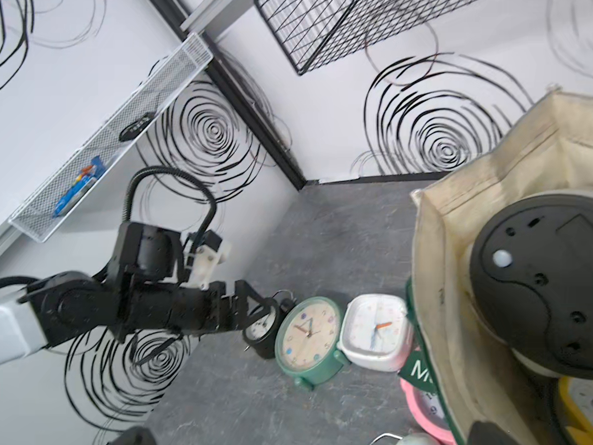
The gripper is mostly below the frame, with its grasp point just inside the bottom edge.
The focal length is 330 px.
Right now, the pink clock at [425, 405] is 12.4 inches from the gripper tips.
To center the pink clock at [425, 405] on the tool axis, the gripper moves 4.8 inches right and 8.5 inches down.
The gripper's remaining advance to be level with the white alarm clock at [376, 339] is 11.2 inches.
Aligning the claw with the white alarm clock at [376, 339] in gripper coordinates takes 3.3 inches right and 8.2 inches down.
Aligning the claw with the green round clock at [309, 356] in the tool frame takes 0.2 inches left and 10.5 inches down.
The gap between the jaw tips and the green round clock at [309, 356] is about 16.3 inches.
